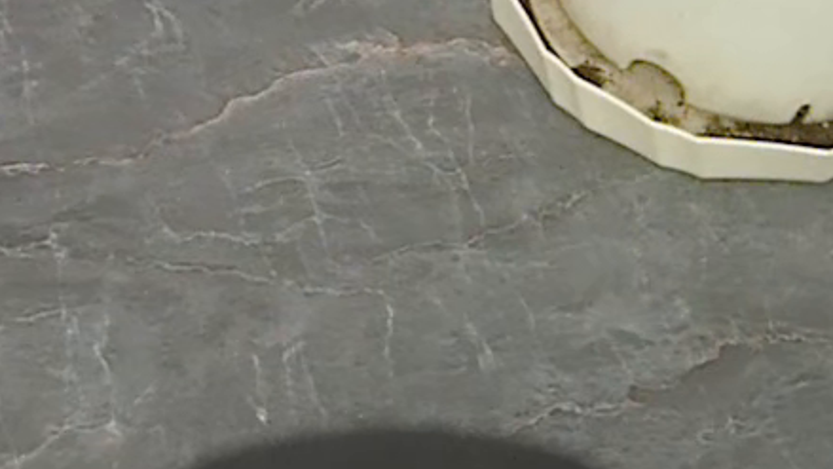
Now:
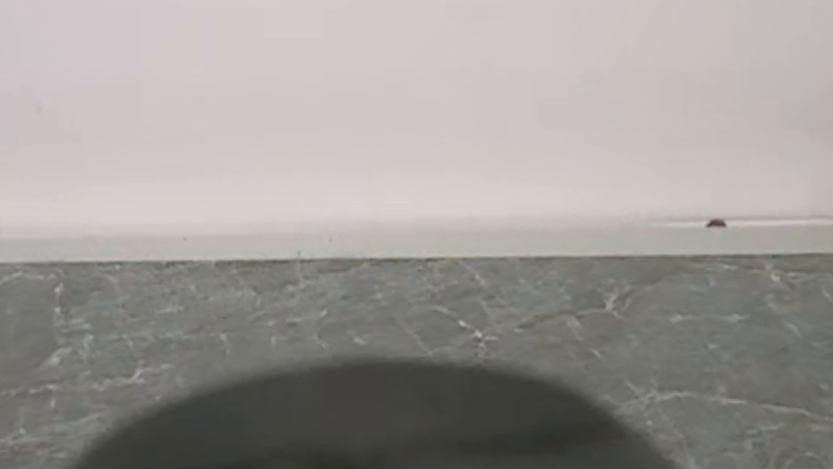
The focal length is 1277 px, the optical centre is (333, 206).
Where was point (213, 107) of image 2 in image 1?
out of view
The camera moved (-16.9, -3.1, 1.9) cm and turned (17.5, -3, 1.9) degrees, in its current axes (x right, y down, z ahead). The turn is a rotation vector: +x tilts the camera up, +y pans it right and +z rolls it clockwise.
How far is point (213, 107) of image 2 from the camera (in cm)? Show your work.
Match in image 1: out of view, so can't triangulate
Depth: about 52.6 cm
